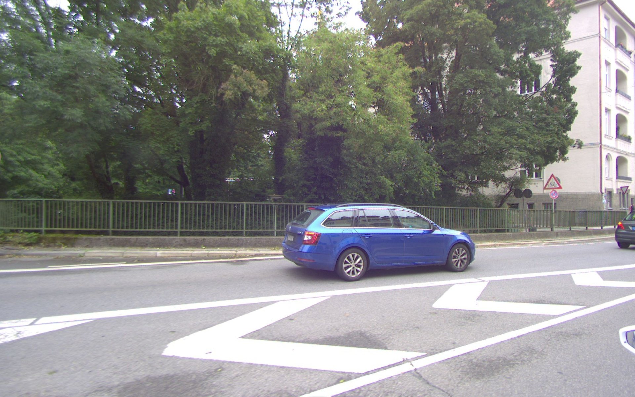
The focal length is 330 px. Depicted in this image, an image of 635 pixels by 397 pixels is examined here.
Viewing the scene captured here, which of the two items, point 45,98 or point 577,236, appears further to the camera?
point 577,236

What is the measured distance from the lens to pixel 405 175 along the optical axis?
61.4 ft

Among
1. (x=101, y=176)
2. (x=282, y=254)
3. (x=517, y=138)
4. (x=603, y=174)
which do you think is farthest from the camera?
(x=603, y=174)

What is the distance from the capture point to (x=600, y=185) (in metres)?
27.9

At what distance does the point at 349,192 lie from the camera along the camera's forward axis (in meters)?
16.6

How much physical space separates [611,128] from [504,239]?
26.3m

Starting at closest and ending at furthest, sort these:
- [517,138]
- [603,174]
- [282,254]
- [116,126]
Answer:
1. [282,254]
2. [116,126]
3. [517,138]
4. [603,174]

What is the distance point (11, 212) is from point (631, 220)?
2146 centimetres

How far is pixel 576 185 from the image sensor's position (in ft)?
91.8

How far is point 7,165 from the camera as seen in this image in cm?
3291

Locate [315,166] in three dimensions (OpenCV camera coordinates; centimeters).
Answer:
(-25, -170, 1675)

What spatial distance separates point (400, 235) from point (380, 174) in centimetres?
1031

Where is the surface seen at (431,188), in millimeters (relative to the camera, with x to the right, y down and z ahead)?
(6948, -738, 20312)

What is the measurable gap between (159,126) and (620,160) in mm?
40485

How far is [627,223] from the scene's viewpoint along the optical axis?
38.2ft

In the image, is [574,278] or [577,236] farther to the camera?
[577,236]

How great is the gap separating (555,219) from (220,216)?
53.9ft

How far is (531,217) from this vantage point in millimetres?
15065

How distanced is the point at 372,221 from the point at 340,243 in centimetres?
114

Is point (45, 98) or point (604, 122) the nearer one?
point (45, 98)

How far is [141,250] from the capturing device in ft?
29.0

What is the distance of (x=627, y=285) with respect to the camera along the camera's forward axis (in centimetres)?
608

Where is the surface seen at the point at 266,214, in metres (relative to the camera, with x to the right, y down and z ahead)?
(-2.68, 0.63, 16.26)
